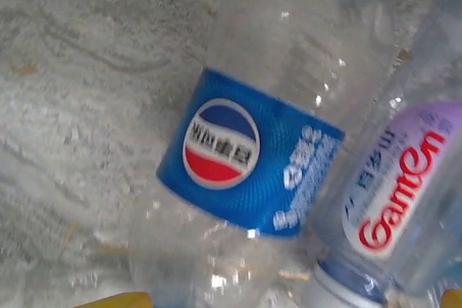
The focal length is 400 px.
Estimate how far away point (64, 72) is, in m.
0.16
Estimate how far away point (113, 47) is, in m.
0.16
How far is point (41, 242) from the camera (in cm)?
16.7
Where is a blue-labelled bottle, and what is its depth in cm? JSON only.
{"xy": [301, 48], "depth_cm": 12.4}
